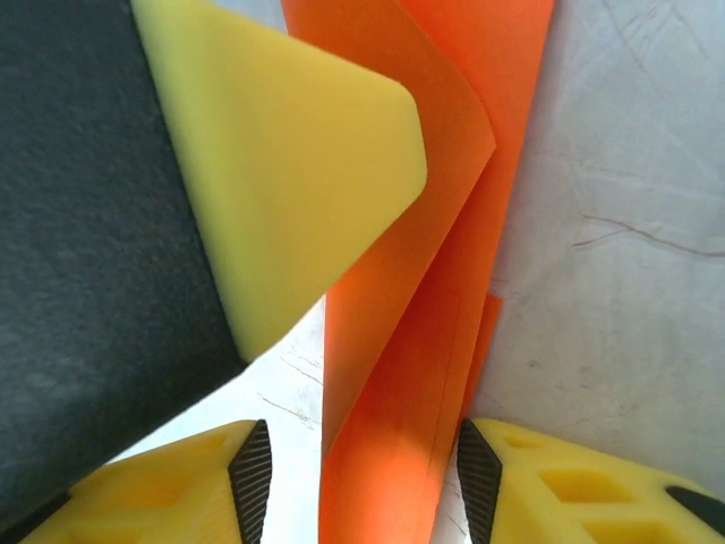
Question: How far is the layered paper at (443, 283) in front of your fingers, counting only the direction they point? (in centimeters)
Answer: 1.5

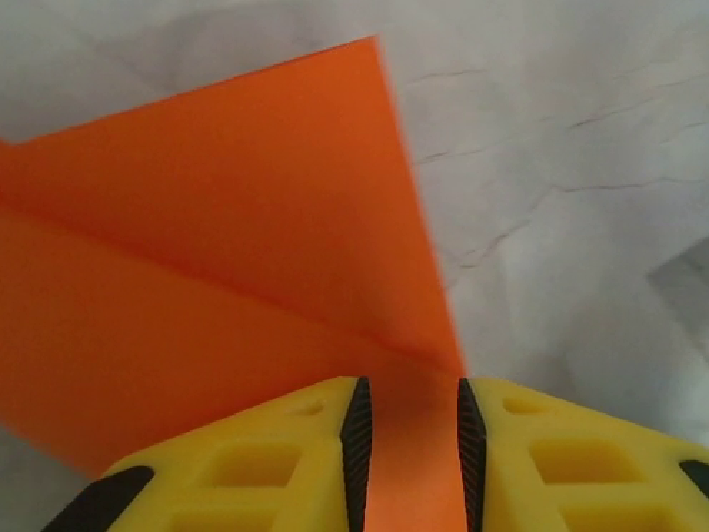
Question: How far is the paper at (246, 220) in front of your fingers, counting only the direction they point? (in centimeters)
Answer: 1.1

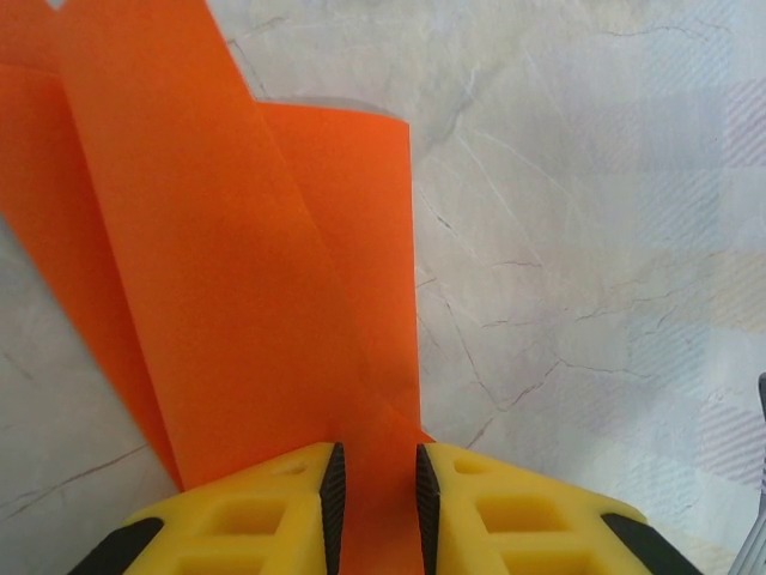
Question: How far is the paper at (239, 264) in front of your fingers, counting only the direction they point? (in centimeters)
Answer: 0.5

